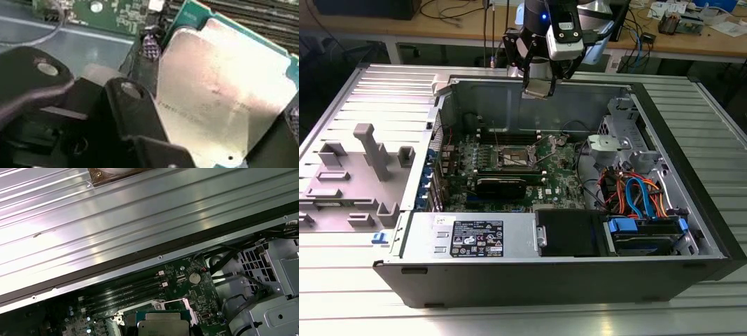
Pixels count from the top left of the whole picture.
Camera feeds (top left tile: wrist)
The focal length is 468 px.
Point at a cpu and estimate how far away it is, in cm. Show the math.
Position in the image: (213, 89)
Edge pixels: (158, 61), (270, 125)
Size in the image = √((270 - 158)² + (125 - 61)²) = 129 px
Physical size ≈ 4.2 cm
Distance = focal length × physical size / size in the image = 468 × 4.2 / 129 = 15.2 cm
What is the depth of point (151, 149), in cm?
9.1
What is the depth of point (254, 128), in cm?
15.3
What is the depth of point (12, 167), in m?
0.108
